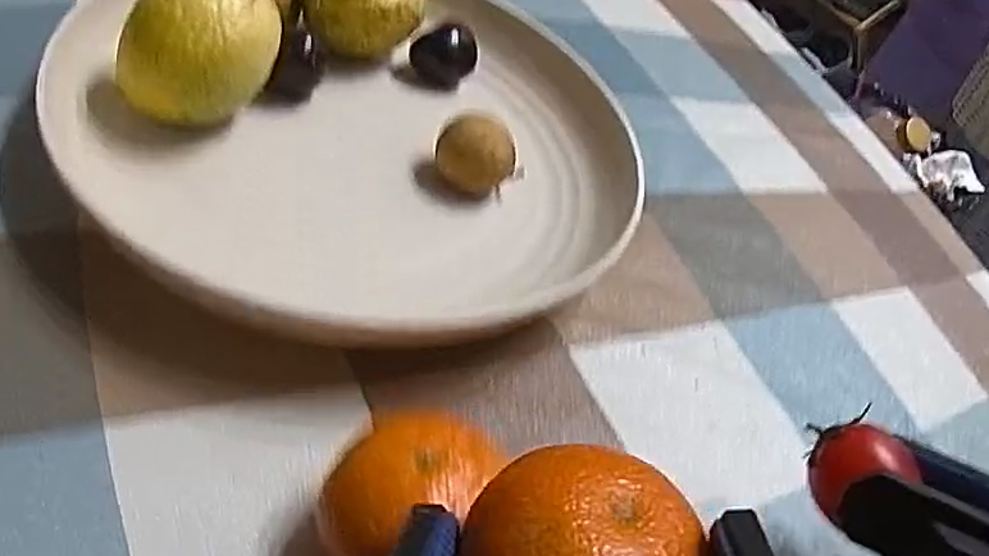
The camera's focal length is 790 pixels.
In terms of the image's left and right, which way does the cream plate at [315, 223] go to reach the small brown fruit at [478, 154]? Right
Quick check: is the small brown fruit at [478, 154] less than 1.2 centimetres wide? No
